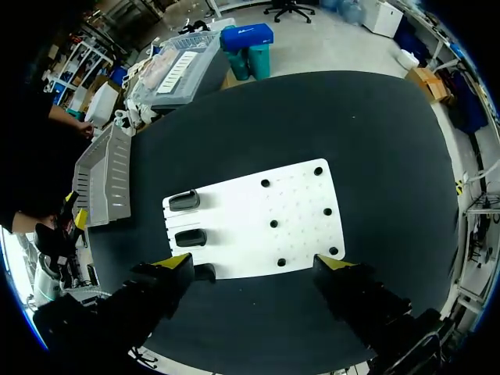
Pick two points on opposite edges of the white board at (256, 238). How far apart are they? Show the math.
Real size ~ 15.6 cm
Edge pixels: (243, 177), (265, 274)
Size in the image = sqrt((265 - 243)**2 + (274 - 177)**2) = 99 px
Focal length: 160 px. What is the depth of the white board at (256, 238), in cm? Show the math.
Depth = focal length * real size / size in the image = 160 * 15.6 / 99 = 25.2 cm
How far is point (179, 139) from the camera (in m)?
0.296
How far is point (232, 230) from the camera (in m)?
0.251
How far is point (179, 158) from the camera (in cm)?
29.2
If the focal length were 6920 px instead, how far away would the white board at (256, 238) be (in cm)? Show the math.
Depth = focal length * real size / size in the image = 6920 * 15.6 / 99 = 1090.4 cm
